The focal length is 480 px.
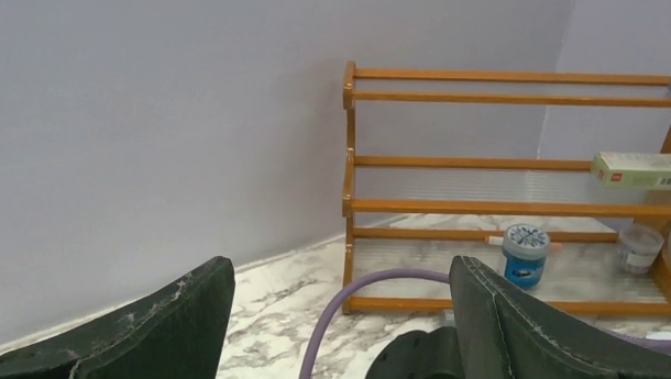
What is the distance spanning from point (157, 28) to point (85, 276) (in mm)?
344

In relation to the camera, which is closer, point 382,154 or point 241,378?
point 241,378

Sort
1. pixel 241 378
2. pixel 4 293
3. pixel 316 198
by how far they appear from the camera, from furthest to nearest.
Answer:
1. pixel 316 198
2. pixel 4 293
3. pixel 241 378

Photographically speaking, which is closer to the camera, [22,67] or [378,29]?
[22,67]

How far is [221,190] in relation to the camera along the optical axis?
0.694 meters

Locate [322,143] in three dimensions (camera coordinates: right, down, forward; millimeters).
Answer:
(-18, -70, 737)

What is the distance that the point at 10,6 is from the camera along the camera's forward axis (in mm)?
493

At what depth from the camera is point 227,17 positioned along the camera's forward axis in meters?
0.590

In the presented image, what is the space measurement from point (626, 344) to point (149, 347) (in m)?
0.084

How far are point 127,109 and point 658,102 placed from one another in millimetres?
646

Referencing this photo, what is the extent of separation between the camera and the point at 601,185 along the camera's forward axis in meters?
0.644

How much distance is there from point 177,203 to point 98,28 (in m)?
0.241

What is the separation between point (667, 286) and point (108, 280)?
31.84 inches

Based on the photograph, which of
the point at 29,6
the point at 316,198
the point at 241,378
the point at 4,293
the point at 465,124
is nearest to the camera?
the point at 29,6

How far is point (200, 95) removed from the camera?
618 millimetres

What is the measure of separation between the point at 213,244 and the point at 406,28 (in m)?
0.434

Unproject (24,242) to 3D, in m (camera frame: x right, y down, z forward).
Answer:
(-0.379, 0.065, 0.603)

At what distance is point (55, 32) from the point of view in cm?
51.9

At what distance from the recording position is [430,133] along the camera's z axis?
82.8cm

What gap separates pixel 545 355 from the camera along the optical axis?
7.3cm

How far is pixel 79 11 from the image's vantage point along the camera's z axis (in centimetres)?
52.1

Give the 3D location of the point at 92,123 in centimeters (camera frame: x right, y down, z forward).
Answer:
(-28.3, -7.6, 57.7)
